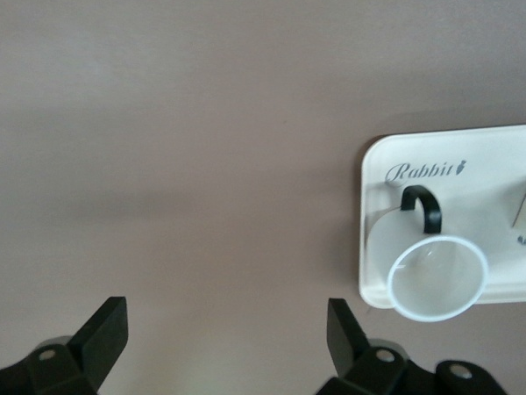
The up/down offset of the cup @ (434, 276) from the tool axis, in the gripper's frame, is 5.8 centimetres down.
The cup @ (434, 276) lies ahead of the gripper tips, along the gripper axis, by 21.5 centimetres.
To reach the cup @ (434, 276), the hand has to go right.
